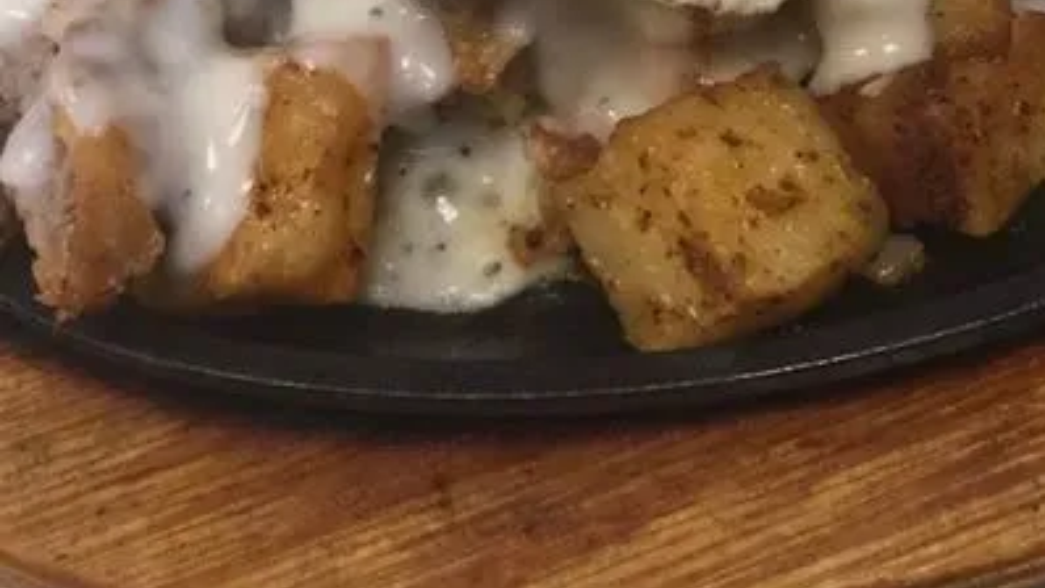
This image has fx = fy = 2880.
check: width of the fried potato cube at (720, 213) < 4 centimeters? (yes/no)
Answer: Yes
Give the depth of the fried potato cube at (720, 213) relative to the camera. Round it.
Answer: About 32 centimeters
